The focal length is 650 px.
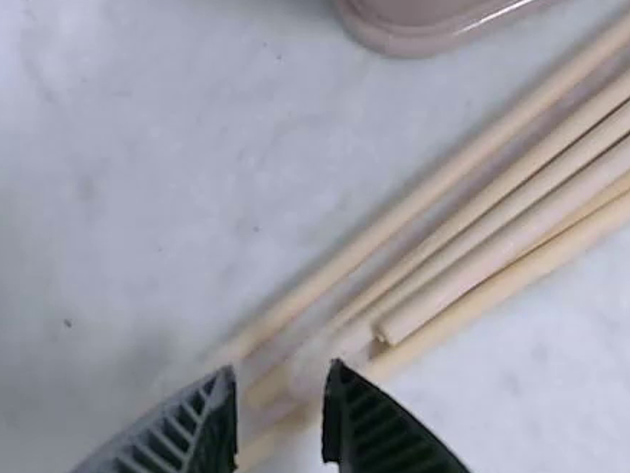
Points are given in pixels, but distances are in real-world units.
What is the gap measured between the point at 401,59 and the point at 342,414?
3.65 inches

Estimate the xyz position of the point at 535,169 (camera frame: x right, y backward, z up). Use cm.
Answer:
(5.0, -15.4, 1.5)

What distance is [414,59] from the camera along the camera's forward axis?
6.46 inches

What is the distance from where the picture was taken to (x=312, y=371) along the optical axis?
14.8 centimetres

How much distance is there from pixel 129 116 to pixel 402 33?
7.2 centimetres

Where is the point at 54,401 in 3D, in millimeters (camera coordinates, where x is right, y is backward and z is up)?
(-63, -151, -40)

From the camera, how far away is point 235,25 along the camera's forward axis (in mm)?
170

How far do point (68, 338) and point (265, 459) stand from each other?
0.056 m

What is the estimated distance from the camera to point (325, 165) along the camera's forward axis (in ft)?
0.524

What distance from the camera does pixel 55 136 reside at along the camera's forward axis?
167mm

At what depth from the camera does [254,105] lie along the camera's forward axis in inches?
6.49

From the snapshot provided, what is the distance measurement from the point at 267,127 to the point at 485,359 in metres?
0.076

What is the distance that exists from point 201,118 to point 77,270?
4.9 centimetres

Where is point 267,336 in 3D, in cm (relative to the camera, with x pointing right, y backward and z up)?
(-1.1, -15.0, -2.3)

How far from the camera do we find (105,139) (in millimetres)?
166

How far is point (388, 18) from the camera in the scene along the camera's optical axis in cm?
16.0

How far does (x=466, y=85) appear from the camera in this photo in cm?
16.1
